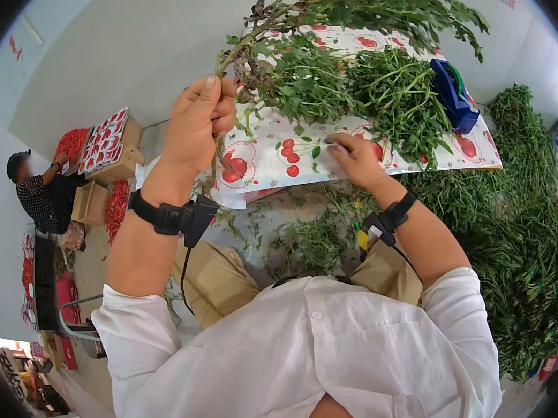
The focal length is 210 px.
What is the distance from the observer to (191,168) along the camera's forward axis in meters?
0.215

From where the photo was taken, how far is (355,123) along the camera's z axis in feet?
1.447

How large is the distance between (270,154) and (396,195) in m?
0.272

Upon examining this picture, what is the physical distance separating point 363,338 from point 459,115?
531 mm

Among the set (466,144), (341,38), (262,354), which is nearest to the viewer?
(262,354)

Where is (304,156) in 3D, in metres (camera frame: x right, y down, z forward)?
(0.054, -0.110, 0.435)

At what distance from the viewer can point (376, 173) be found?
31.5cm

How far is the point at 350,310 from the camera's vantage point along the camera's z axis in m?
0.228

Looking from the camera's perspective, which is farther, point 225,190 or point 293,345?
point 225,190

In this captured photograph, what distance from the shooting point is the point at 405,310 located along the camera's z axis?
0.689 ft

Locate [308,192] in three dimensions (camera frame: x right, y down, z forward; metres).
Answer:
(0.132, -0.075, 0.951)

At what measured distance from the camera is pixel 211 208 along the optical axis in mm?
276

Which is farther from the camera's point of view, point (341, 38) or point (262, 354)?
point (341, 38)

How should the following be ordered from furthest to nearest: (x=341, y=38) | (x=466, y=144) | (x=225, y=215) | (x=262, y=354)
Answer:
(x=225, y=215) → (x=341, y=38) → (x=466, y=144) → (x=262, y=354)

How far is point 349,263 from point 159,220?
77.6cm

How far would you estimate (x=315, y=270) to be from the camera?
838 mm

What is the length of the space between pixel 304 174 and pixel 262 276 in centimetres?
60.4

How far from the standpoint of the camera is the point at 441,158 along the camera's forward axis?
0.389m

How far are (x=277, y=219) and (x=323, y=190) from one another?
24.4 centimetres

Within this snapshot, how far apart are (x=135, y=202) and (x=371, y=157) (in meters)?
0.344

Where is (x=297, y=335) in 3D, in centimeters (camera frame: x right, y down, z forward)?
(2.0, 14.0, 20.5)

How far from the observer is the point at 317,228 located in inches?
34.94
